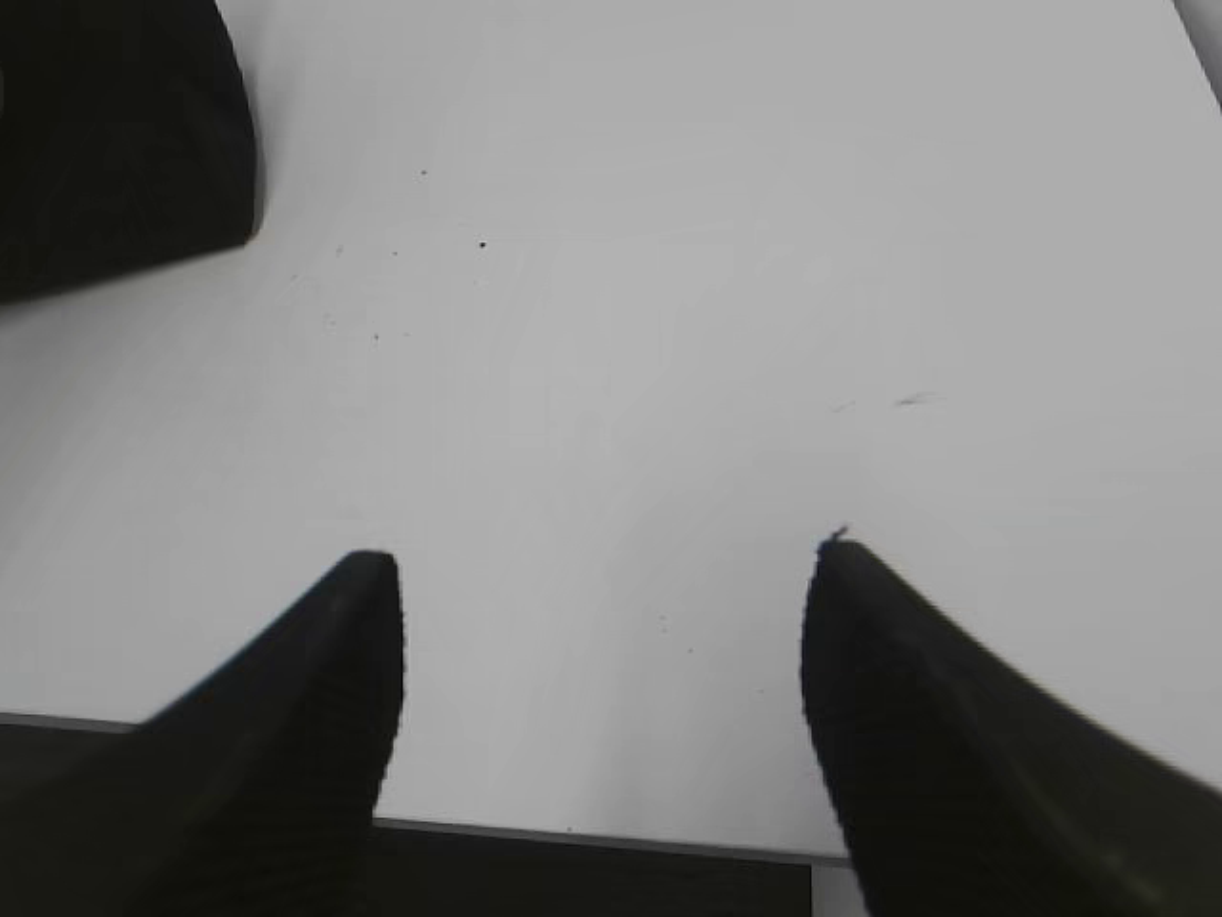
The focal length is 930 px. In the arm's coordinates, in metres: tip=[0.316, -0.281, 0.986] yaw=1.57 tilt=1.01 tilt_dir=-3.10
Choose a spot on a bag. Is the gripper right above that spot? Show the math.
Bag: at (115, 134)
Where the gripper would land: (644, 883)
Error right in the picture ≈ -0.213 m
Error up in the picture ≈ 0.286 m
Picture right, in the arm's axes = (cos(yaw), sin(yaw)) = (cos(1.57), sin(1.57)) = (0.001, 1.000)
Picture up, in the arm's axes = (-sin(yaw), cos(yaw)) = (-1.000, 0.001)
Move = error right × picture right + error up × picture up = -0.213 × (0.001, 1.000) + 0.286 × (-1.000, 0.001) = (-0.286, -0.213) m
Target = tip + move = (0.316, -0.281) + (-0.286, -0.213) = (0.030, -0.494) m
Length of the move = √((-0.286)² + (-0.213)²) = 0.357 m
Lined up (within 0.02 m)? 0.357 ≥ 0.02, so no
